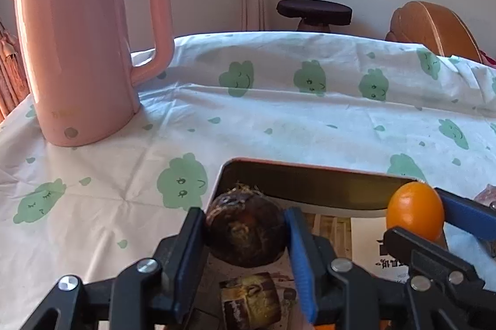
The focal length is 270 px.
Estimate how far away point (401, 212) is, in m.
0.120
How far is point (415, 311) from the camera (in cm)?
5.2
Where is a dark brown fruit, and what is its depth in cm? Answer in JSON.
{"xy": [246, 230], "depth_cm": 10.2}
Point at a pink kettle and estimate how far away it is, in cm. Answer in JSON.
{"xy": [70, 6], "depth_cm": 19.3}
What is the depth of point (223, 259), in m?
0.108
